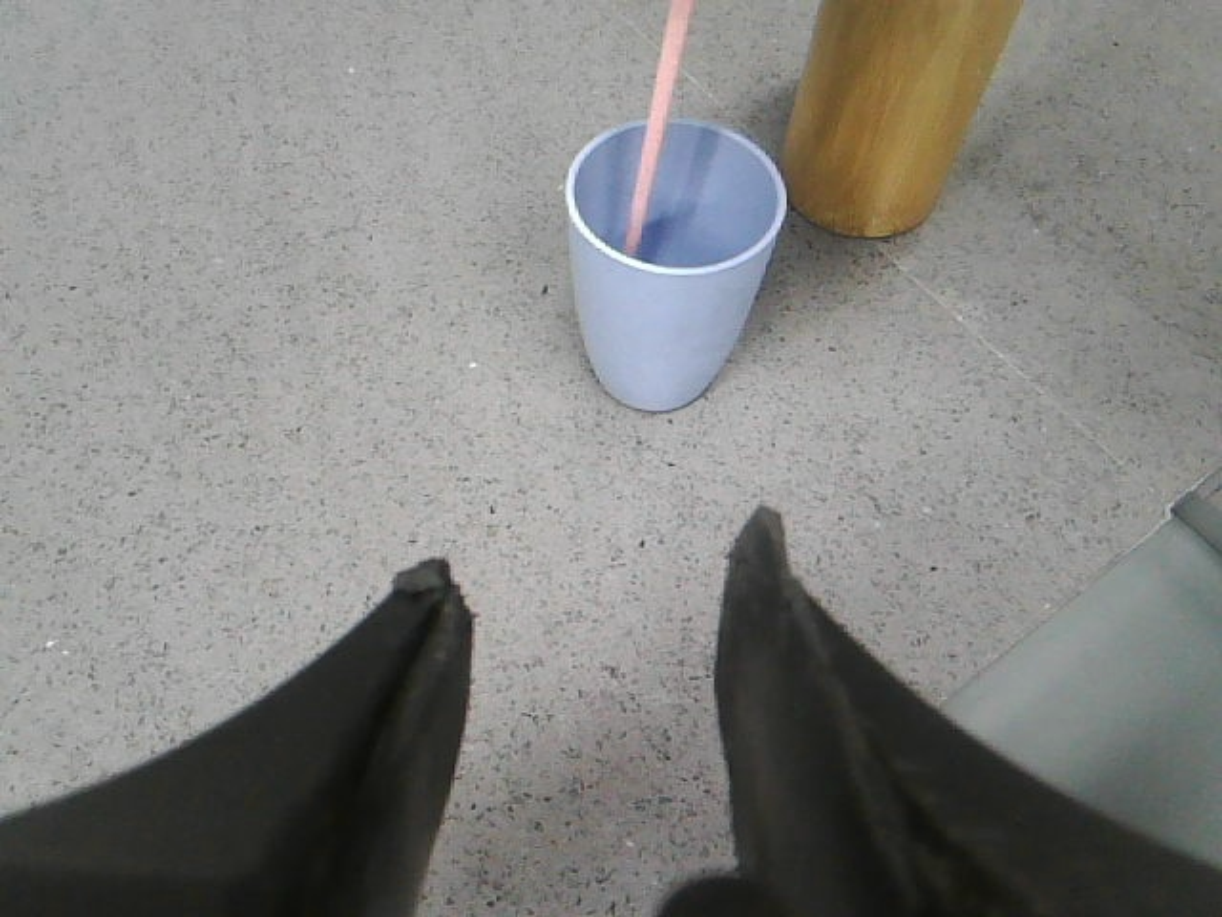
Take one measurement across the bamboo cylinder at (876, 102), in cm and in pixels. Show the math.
Physical span ≈ 7.7 cm
Opposite edges: (800, 82), (966, 126)
Span in pixels = √((966 − 800)² + (126 − 82)²) = 172 px
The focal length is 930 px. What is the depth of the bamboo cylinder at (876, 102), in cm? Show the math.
Distance = focal length × physical span / span in pixels = 930 × 7.7 / 172 = 41.6 cm
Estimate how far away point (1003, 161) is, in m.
0.506
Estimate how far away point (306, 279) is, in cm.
44.4
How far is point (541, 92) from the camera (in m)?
0.526
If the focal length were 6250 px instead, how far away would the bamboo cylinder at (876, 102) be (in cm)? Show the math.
Distance = focal length × physical span / span in pixels = 6250 × 7.7 / 172 = 279.8 cm
